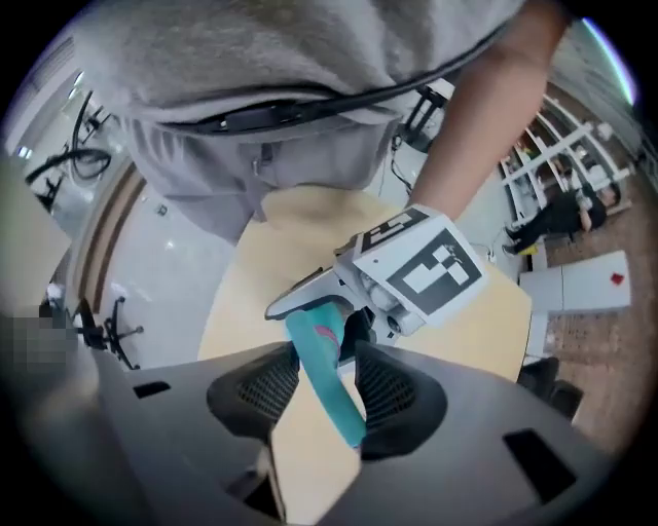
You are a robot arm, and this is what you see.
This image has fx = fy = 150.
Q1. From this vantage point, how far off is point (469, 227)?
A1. Maybe 133.7cm.

